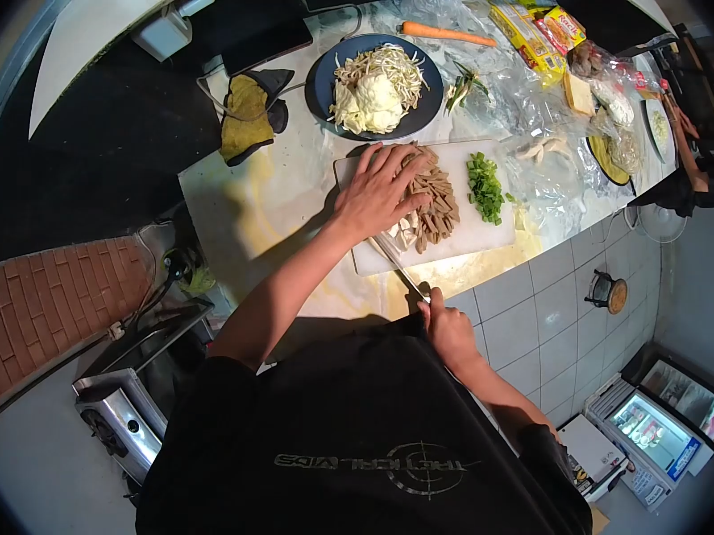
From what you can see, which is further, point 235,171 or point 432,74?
point 235,171

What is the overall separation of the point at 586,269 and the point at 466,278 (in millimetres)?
1657

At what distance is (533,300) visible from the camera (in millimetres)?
1431

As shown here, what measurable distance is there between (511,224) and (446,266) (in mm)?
148

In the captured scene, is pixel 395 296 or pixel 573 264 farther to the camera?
pixel 573 264

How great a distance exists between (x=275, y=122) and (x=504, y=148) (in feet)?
1.31

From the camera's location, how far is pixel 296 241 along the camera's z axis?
440mm

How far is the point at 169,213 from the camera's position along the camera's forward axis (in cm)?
110.9

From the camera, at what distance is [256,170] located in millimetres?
411

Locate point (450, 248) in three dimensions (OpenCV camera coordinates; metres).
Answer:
(0.155, -0.031, 0.440)

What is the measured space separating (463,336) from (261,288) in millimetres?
300

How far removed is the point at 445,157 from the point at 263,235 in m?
0.33

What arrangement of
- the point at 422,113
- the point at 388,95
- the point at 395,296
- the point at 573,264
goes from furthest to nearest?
the point at 573,264
the point at 395,296
the point at 422,113
the point at 388,95

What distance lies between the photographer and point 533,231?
450 mm

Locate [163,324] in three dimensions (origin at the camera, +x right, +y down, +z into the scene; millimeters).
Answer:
(-1077, 321, 1234)

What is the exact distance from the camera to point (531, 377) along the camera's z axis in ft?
4.96

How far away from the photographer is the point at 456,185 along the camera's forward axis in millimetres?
417

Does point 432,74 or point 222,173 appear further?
point 222,173

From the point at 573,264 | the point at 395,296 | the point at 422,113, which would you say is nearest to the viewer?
the point at 422,113

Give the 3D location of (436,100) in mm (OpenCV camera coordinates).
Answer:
(124, -260, 359)

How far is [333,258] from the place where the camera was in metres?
0.37

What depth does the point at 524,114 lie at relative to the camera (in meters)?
0.38

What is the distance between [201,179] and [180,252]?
2.198ft
